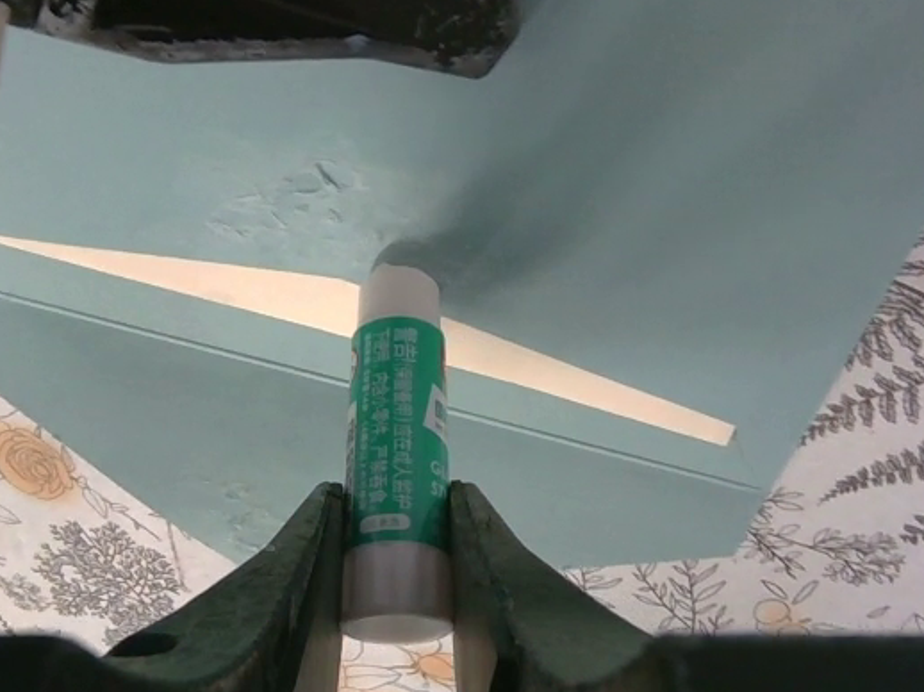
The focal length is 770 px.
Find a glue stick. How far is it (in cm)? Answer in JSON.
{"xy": [400, 412], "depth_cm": 14.3}
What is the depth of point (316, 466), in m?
0.21
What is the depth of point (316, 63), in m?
0.15
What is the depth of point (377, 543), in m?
0.13
